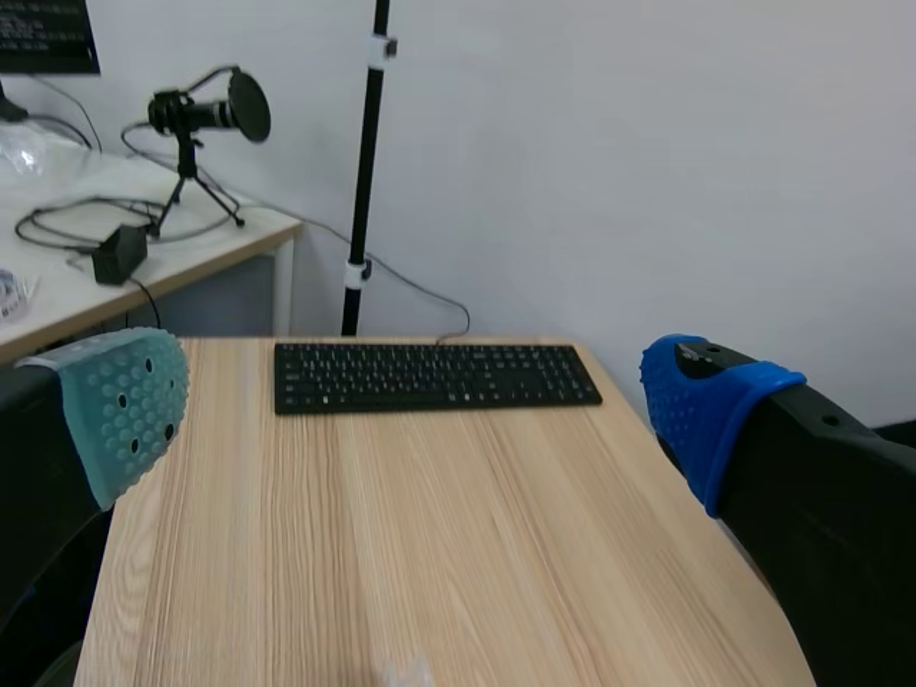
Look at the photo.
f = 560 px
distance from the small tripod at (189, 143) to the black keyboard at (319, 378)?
45.5 centimetres
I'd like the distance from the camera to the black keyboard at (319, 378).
65.5 centimetres
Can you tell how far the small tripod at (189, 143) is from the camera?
83.3 centimetres
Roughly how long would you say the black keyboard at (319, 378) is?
40.5 centimetres
